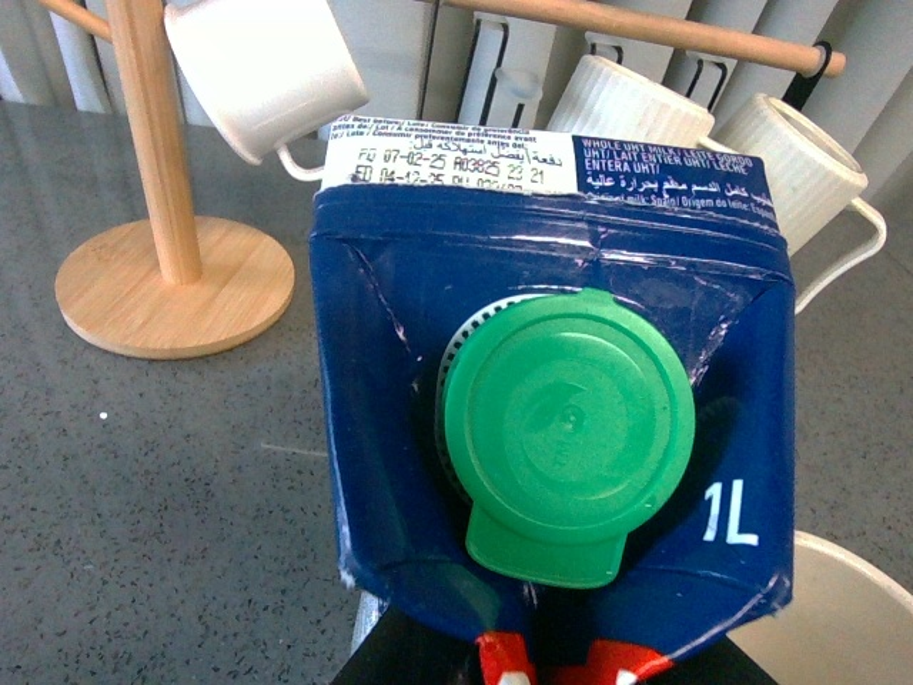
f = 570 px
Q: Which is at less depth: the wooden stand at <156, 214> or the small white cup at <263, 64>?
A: the small white cup
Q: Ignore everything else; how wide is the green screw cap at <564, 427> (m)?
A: 0.029 metres
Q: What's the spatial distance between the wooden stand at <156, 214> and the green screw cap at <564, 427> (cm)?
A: 29.5 centimetres
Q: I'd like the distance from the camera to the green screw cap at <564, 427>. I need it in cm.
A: 6.7 centimetres
